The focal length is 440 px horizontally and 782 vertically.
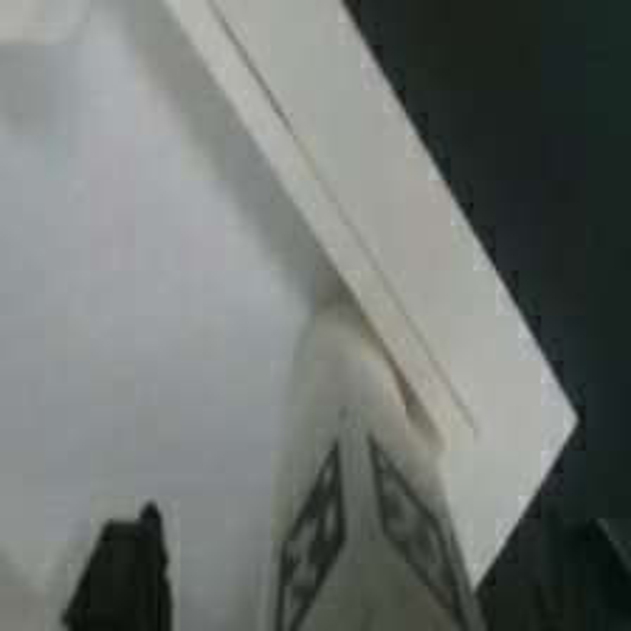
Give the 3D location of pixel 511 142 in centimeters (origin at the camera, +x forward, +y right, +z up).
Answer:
(13.9, 5.9, 2.9)

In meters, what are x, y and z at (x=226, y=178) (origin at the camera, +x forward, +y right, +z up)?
(0.136, -0.028, 0.023)

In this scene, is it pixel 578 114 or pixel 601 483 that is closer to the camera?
pixel 578 114

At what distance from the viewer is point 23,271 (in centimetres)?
13.9

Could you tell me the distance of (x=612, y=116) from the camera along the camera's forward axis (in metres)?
0.139

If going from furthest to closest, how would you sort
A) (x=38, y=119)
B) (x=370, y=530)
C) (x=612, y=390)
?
(x=612, y=390)
(x=38, y=119)
(x=370, y=530)

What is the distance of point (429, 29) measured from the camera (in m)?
0.133

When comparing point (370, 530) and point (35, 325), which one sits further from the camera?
point (35, 325)

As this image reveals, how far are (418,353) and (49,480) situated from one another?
0.125 m

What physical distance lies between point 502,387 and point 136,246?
0.363 ft

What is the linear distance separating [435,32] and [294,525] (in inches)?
3.58

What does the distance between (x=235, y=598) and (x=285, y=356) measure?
0.178 ft

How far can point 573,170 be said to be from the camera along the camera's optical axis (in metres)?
0.141

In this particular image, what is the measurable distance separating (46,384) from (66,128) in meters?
0.048

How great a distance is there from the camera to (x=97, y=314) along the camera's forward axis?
0.465 ft

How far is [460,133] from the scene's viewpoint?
13.8 centimetres

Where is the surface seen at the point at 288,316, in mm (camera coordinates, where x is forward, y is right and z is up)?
(143, -10, -1)

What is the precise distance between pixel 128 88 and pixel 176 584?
9.5 cm

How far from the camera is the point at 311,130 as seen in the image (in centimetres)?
11.0

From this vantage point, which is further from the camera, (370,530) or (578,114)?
(578,114)

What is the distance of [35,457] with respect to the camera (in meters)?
0.149

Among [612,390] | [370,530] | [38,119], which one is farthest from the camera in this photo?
[612,390]

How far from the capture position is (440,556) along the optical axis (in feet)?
0.282
